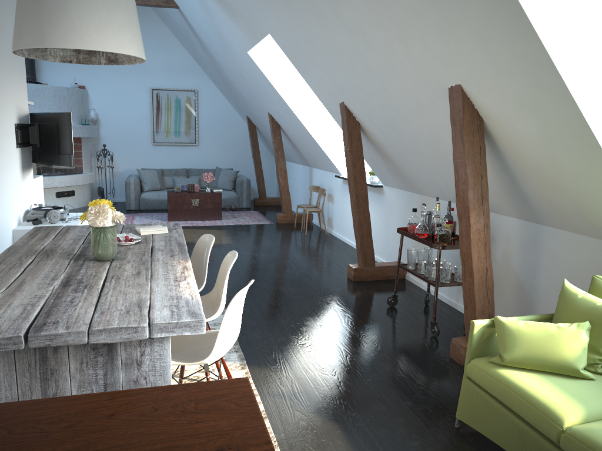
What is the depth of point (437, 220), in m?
4.216
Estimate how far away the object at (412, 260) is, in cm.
454.4
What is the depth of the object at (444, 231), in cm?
404.3
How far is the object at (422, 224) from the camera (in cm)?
431.5
